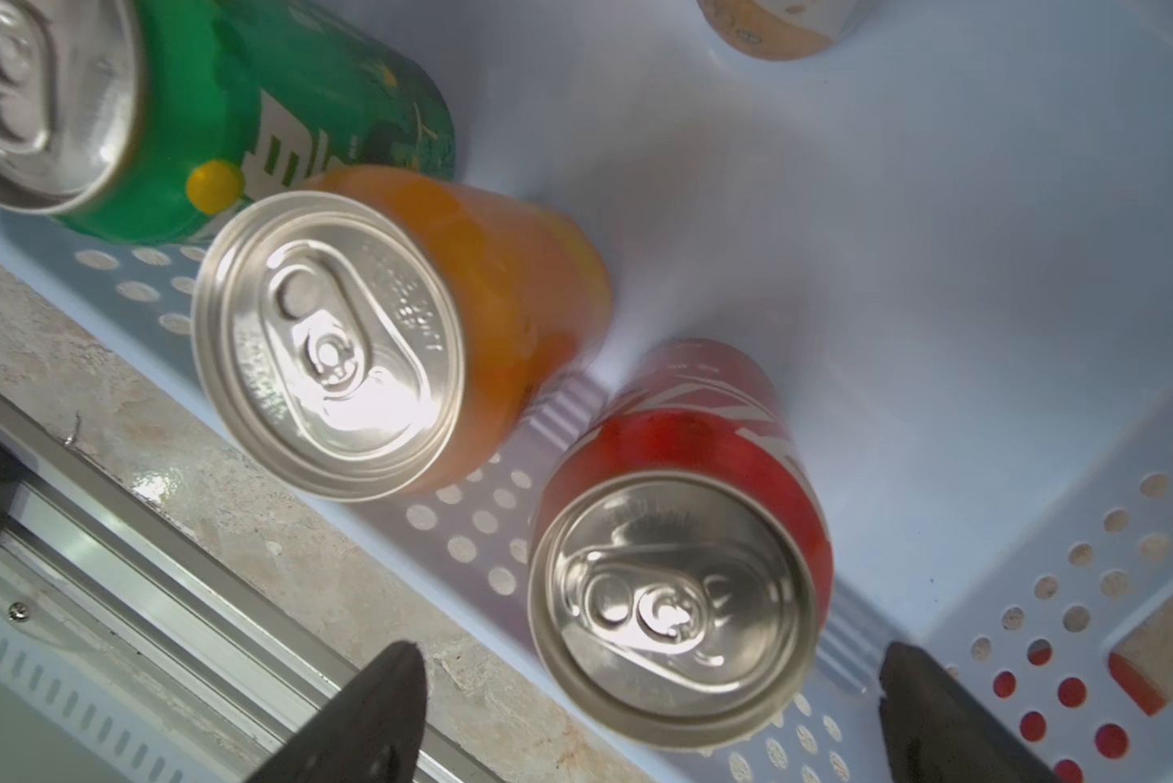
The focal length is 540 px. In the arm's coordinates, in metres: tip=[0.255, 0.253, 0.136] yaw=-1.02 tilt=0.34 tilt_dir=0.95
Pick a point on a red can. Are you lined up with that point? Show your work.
Red can: pixel (679, 550)
Going straight down, the gripper lands at: (661, 633)
Error right in the image ≈ 0.003 m
Error up in the image ≈ 0.017 m
Image right, in the arm's axes = (cos(yaw), sin(yaw)) = (cos(-1.02), sin(-1.02)) = (0.523, -0.852)
Image up, in the arm's axes = (-sin(yaw), cos(yaw)) = (0.852, 0.523)
Move = error right · image right + error up · image up = 0.003 · (0.523, -0.852) + 0.017 · (0.852, 0.523) = (0.016, 0.006) m
Goal = tip + move = (0.255, 0.253) + (0.016, 0.006) = (0.271, 0.259) m
Distance to move = √(0.016² + 0.006²) = 0.017 m
Lined up (within 0.02 m)? 0.017 < 0.02, so yes
